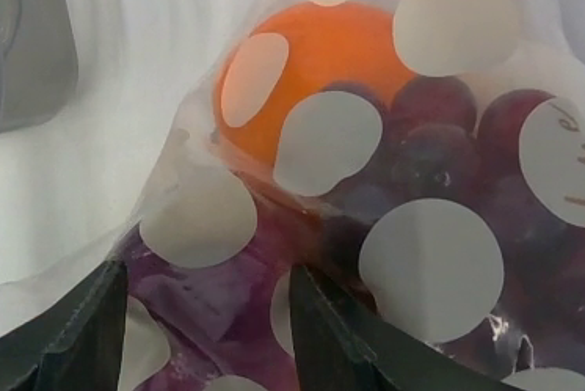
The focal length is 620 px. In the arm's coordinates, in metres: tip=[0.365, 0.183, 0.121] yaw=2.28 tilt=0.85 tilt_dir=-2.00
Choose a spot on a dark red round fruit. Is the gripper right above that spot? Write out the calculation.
Dark red round fruit: pixel (501, 123)
Spot straight below the gripper: (206, 276)
Error right in the picture ≈ 0.064 m
Error up in the picture ≈ 0.036 m
Picture right, in the arm's axes = (cos(yaw), sin(yaw)) = (cos(2.28), sin(2.28)) = (-0.651, 0.759)
Picture up, in the arm's axes = (-sin(yaw), cos(yaw)) = (-0.759, -0.651)
Move = error right × picture right + error up × picture up = 0.064 × (-0.651, 0.759) + 0.036 × (-0.759, -0.651) = (-0.069, 0.025) m
Target = tip + move = (0.365, 0.183) + (-0.069, 0.025) = (0.296, 0.208) m
Length of the move = √((-0.069)² + 0.025²) = 0.073 m
Lined up (within 0.02 m)? 0.073 ≥ 0.02, so no
